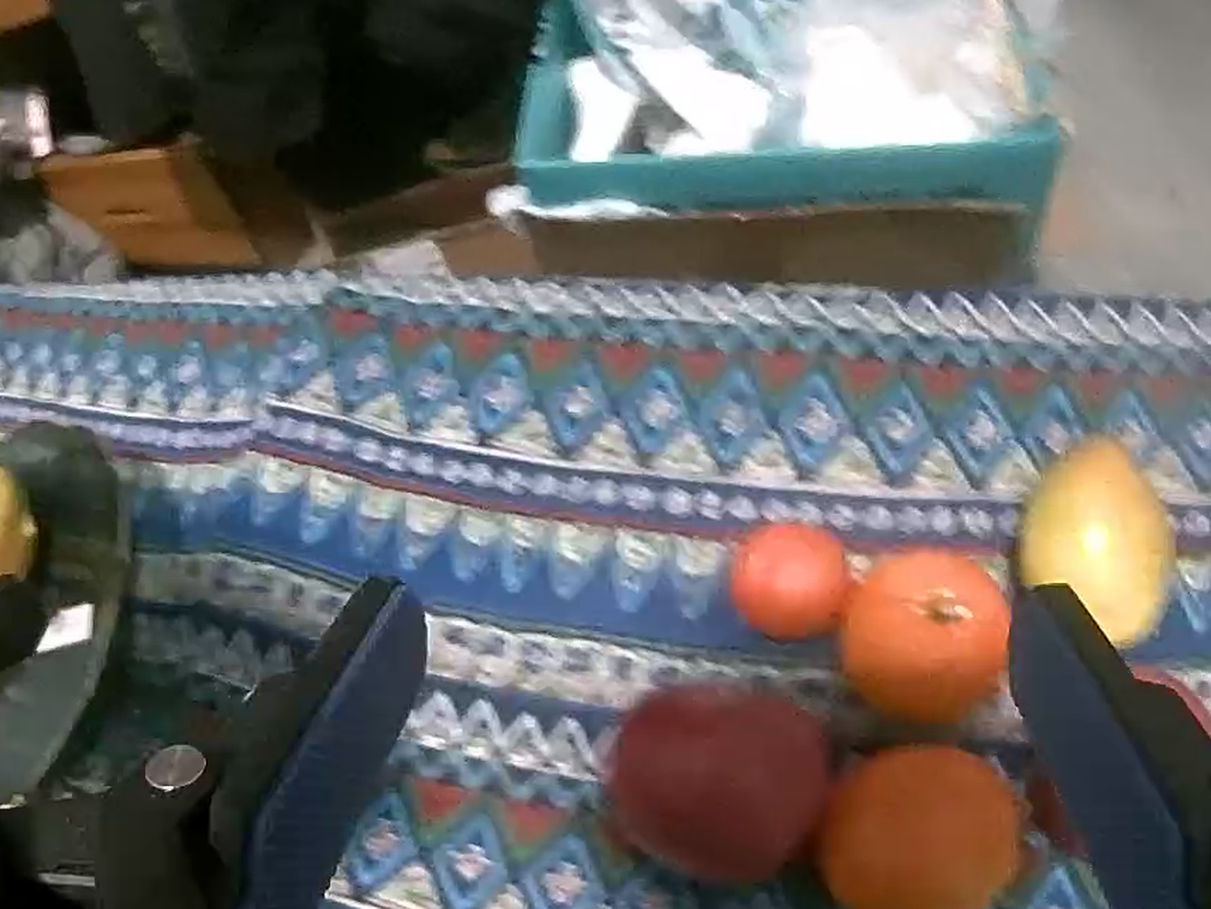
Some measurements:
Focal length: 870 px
Is the red apple at [723, 782]'s pixel column index in the image lower than the yellow mango at [1097, 535]'s?
[1] yes [2] no

1

Compared with the red apple at [723, 782], does the yellow mango at [1097, 535] have more room between it and the photo's bottom edge?
[1] yes [2] no

1

